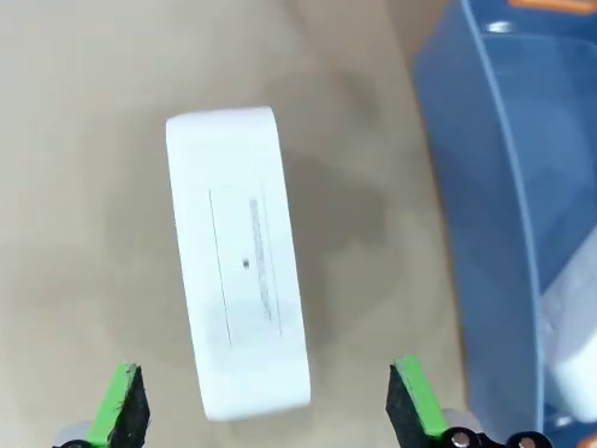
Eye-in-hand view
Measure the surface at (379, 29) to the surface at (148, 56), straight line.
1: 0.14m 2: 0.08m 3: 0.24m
1
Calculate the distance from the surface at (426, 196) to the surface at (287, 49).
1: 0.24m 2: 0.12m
2
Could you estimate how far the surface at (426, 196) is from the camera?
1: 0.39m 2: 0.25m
2
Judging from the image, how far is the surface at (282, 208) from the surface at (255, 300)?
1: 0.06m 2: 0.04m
2
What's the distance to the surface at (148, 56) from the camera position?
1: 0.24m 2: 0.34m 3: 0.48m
1
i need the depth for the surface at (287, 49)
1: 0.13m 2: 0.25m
2
